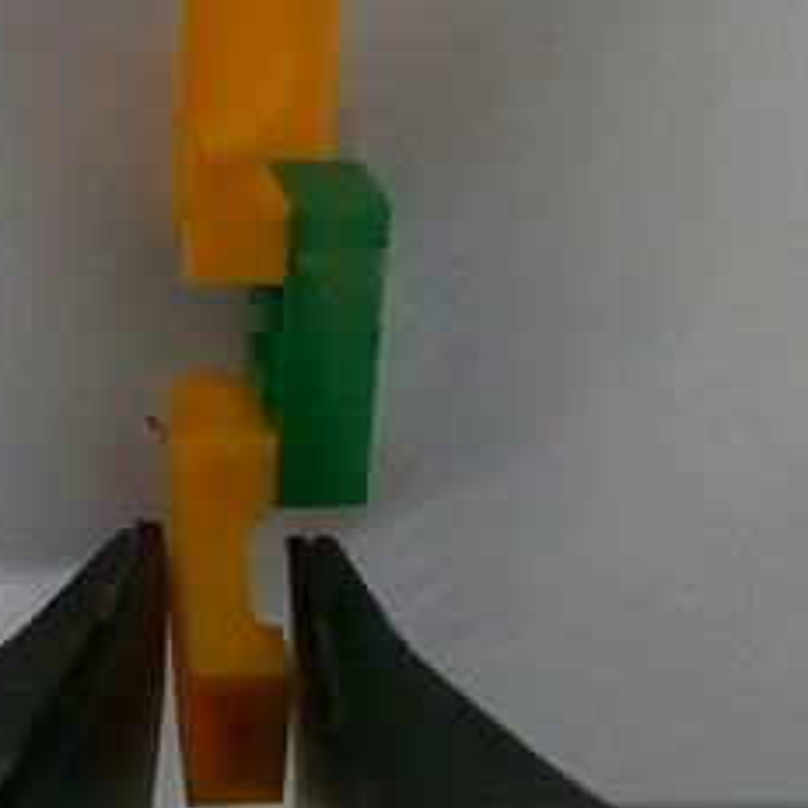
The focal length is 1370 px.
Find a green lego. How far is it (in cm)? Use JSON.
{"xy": [320, 327], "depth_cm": 12.8}
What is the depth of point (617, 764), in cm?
17.9
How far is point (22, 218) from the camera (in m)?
0.14
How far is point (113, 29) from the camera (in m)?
0.13
